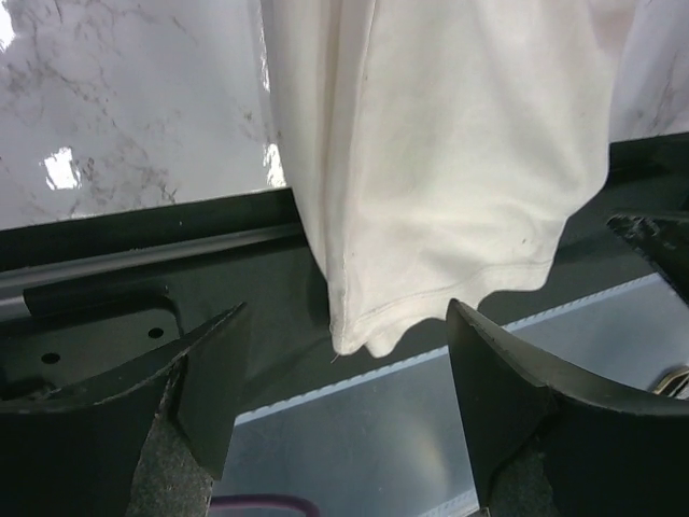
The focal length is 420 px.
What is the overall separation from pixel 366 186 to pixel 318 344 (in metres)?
0.105

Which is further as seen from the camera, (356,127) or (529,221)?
(529,221)

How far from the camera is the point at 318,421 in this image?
305 mm

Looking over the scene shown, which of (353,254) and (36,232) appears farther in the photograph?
(353,254)

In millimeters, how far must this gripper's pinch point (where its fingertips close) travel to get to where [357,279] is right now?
66

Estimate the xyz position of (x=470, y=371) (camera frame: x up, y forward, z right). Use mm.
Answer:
(-31, 118, 34)

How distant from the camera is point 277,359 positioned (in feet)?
0.802

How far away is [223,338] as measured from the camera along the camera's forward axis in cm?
11.9

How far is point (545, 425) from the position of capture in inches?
2.86

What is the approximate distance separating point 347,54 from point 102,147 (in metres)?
0.096

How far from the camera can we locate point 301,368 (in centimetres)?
25.9

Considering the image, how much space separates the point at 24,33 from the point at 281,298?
0.144 m

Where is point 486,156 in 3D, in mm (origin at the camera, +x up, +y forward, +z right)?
(52, 212, 68)

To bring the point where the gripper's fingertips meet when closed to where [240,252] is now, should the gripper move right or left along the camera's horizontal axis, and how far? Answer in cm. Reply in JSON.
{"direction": "left", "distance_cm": 4.9}

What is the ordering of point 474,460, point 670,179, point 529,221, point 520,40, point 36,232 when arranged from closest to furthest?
point 474,460 → point 36,232 → point 520,40 → point 529,221 → point 670,179

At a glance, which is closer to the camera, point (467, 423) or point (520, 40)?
point (467, 423)

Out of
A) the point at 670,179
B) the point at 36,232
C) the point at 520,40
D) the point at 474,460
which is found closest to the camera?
the point at 474,460

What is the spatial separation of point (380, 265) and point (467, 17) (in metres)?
0.117

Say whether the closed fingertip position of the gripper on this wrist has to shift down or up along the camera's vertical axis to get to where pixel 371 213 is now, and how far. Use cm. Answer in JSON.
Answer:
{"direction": "up", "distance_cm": 4.1}

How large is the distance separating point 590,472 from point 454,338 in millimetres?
77

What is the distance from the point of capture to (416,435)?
1.287 feet

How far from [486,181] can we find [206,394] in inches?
6.89

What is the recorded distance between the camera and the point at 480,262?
10.07 inches

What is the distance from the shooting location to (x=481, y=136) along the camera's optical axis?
0.674 feet

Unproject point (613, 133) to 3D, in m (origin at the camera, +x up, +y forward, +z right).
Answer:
(0.081, 0.266, 0.167)

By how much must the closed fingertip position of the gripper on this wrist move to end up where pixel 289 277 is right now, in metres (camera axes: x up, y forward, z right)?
(0.010, 0.066, -0.030)

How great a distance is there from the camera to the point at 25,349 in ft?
0.540
